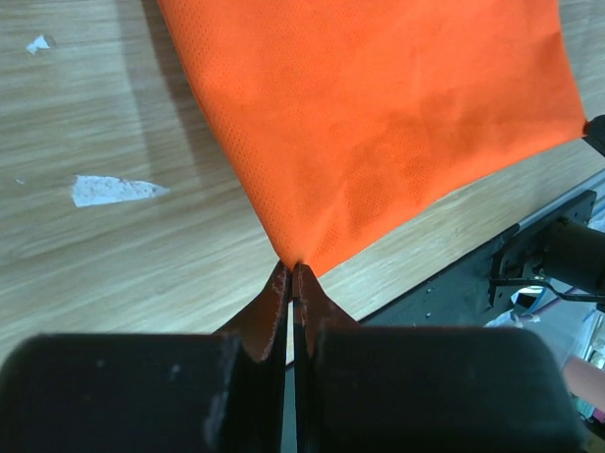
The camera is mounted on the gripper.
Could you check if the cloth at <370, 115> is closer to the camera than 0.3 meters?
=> yes
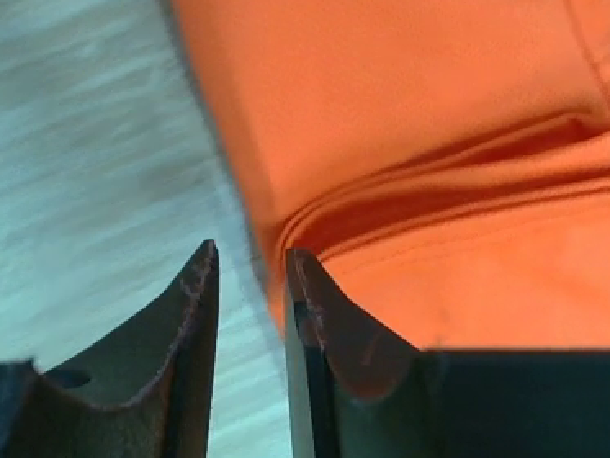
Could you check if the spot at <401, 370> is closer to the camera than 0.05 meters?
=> no
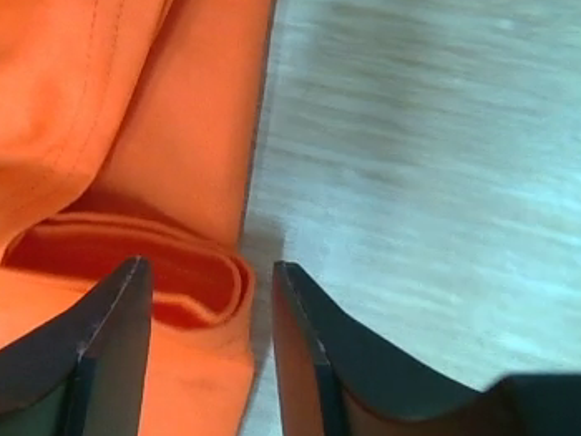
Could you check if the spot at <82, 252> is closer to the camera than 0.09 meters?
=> no
